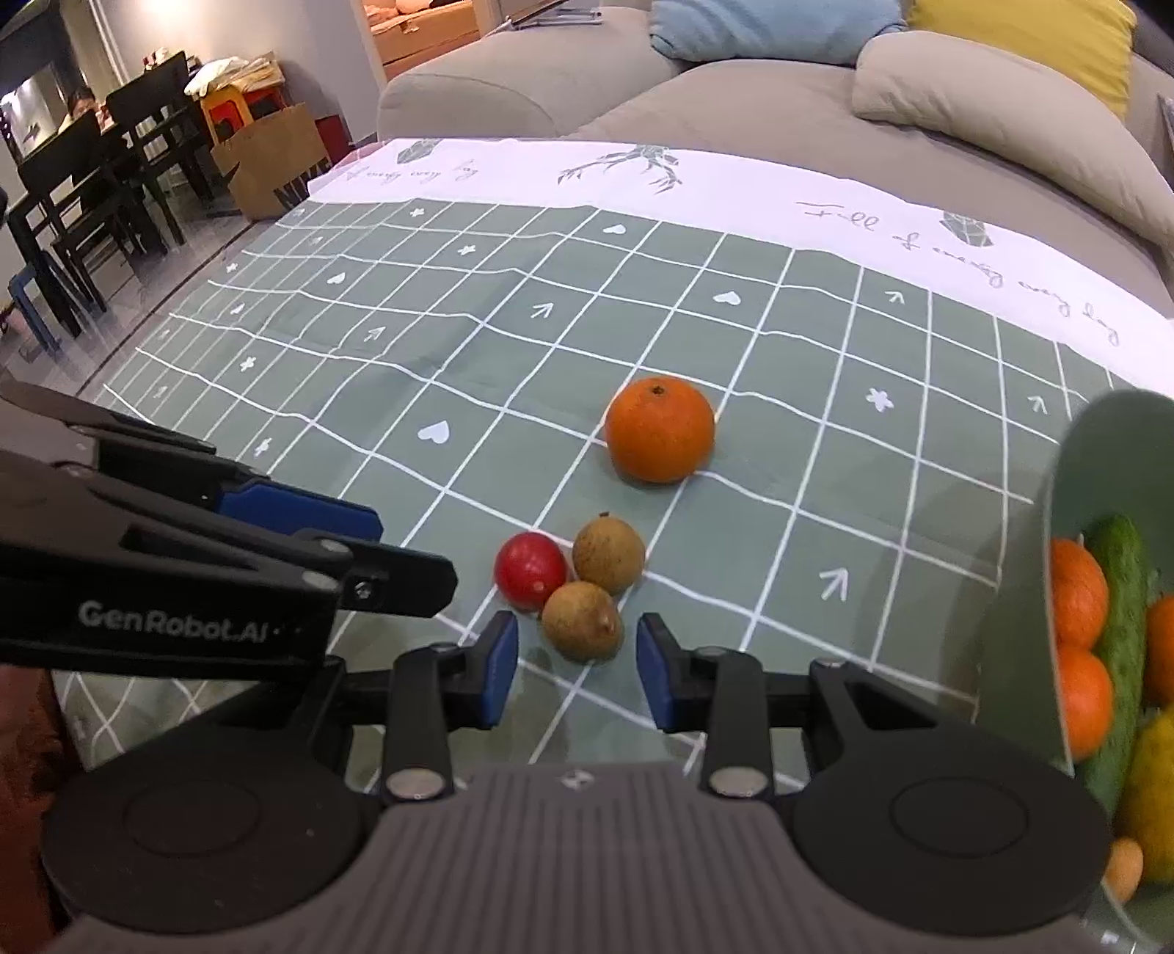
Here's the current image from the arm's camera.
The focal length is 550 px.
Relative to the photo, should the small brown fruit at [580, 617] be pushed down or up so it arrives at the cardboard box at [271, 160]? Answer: up
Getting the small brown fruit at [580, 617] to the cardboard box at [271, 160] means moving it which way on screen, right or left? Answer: left
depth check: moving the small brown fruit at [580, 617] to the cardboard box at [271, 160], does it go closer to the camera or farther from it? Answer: farther
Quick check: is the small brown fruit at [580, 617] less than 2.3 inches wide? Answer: yes
